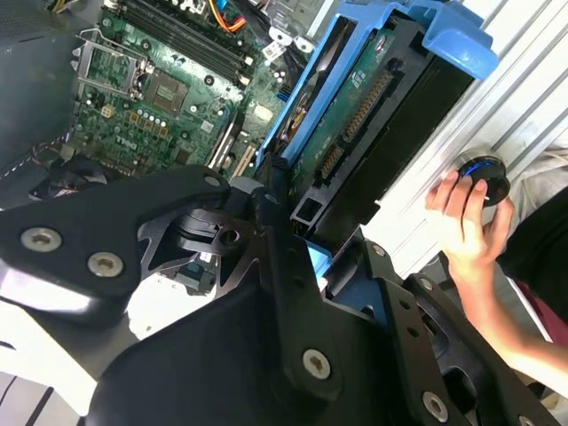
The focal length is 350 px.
The surface at (233, 216) appears at a camera distance of 11 centimeters.
The depth of the surface at (54, 107) is 38 centimeters.
Between the surface at (54, 107) and the surface at (340, 35), the distance is 36 centimeters.
The z-distance from the camera to the surface at (477, 355) is 9 centimeters.
When the surface at (340, 35) and the surface at (185, 254) are compared by camera distance, the farther is the surface at (340, 35).
Measured from the camera, the surface at (302, 230) is 13 centimeters away.
The actual distance between the surface at (477, 355) and the surface at (302, 230) is close to 6 centimeters.
